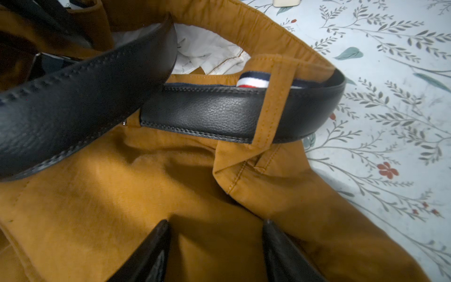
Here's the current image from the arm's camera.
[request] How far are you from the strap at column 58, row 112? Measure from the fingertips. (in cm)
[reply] 9.4 centimeters
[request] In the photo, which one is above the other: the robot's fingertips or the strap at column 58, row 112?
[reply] the strap at column 58, row 112
